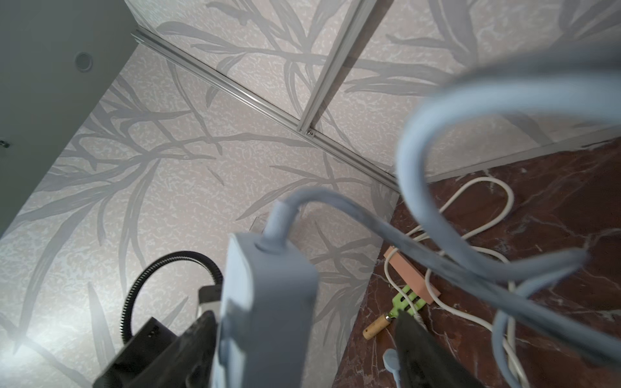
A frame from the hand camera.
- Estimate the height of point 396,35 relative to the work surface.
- 12.3 inches
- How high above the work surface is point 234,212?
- 18.0 inches
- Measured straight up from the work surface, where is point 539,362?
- 0.0 inches
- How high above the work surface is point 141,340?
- 17.0 inches
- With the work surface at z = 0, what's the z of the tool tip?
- 13.6 inches
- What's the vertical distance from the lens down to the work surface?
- 15.1 inches
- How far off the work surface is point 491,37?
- 8.1 inches
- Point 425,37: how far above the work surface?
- 10.8 inches
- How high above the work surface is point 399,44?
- 11.8 inches
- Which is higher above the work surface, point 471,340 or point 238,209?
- point 238,209
